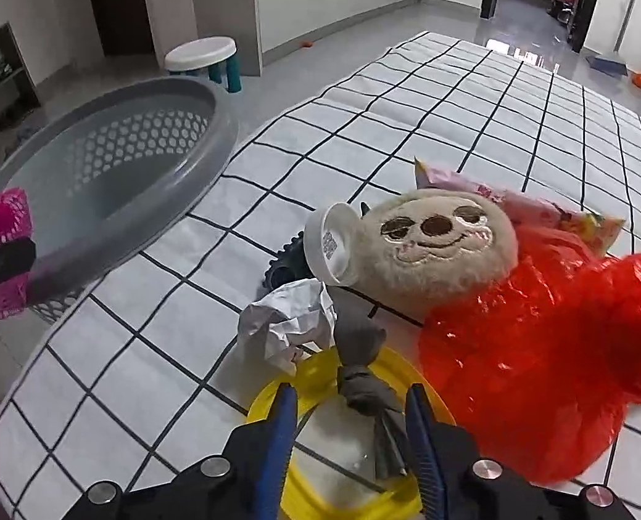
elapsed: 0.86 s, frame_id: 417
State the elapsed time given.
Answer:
0.86 s
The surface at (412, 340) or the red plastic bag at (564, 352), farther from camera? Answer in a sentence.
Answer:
Seen from the camera, of the surface at (412, 340) and the red plastic bag at (564, 352) the further one is the surface at (412, 340).
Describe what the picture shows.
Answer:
A gripper reaches over a table with a black-and-white grid cover, where a fuzzy plush face, a red plastic bag, crumpled paper, a yellow ring and a knotted grey item lie beside a large grey basket.
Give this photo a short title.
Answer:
Gripper Over a Cluttered Table
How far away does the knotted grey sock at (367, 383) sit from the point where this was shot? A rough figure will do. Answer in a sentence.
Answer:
From where the picture was taken, the knotted grey sock at (367, 383) is about 134 millimeters away.
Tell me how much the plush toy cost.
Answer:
Can't tell from the photo.
